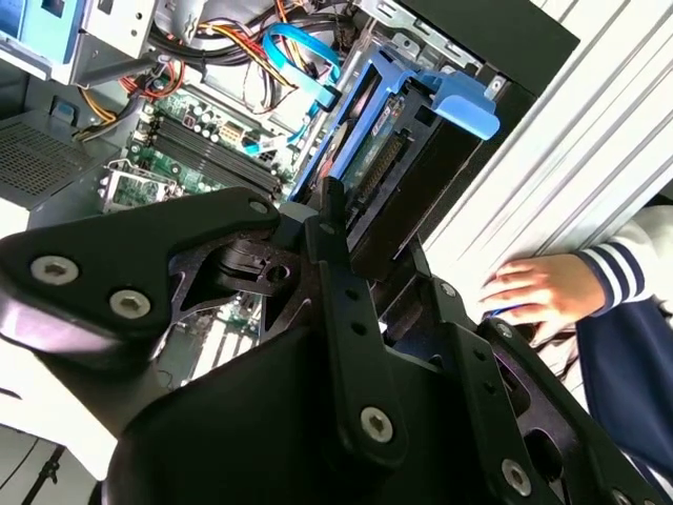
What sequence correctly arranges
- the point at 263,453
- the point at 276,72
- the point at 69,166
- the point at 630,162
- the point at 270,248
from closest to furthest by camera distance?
the point at 263,453
the point at 270,248
the point at 276,72
the point at 69,166
the point at 630,162

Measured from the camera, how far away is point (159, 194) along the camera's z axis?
43.8 centimetres

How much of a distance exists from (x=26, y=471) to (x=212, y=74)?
4.606ft

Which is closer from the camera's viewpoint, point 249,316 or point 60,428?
point 60,428

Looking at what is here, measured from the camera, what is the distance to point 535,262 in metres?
0.48

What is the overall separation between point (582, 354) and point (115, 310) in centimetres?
63.9

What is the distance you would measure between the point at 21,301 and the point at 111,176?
1.323ft

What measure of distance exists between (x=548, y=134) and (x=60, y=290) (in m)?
0.47

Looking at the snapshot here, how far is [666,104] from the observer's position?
16.13 inches

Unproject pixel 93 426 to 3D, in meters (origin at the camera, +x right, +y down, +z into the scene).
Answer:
(-0.036, 0.026, 0.062)

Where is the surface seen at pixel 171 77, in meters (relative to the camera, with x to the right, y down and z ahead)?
(-0.152, -0.162, 0.385)

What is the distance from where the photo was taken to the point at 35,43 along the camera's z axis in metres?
0.24

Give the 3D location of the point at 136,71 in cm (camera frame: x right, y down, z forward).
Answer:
(-16.0, -14.4, 33.1)

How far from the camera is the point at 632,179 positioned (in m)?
0.45

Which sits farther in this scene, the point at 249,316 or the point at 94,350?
the point at 249,316

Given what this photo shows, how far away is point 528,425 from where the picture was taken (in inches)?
3.99

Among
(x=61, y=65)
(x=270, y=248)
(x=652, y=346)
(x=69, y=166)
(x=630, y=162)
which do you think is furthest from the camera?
(x=652, y=346)

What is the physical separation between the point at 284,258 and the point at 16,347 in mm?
63

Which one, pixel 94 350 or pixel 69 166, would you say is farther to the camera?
pixel 69 166

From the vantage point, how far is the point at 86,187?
0.39 metres

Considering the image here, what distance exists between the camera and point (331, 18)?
316mm

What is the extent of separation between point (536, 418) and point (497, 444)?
0.112ft

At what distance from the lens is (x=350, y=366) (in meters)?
0.07
